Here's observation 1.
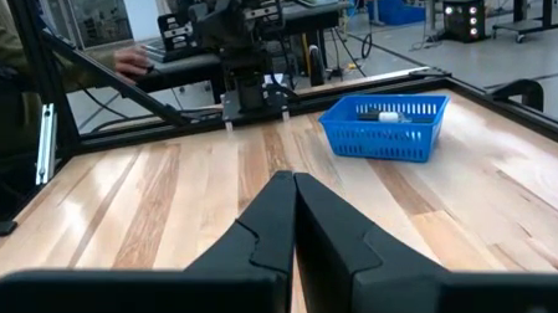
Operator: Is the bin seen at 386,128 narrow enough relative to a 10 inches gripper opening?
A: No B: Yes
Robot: B: Yes
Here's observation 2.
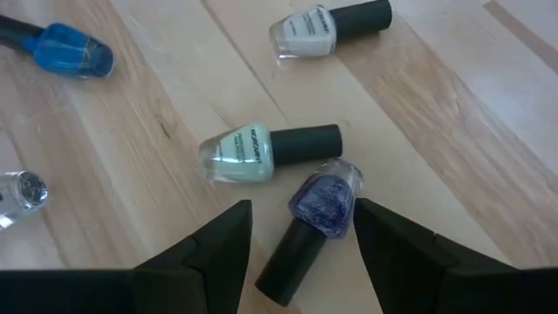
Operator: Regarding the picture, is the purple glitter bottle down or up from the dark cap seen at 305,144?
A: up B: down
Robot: B: down
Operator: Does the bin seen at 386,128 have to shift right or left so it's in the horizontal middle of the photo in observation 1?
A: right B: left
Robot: B: left
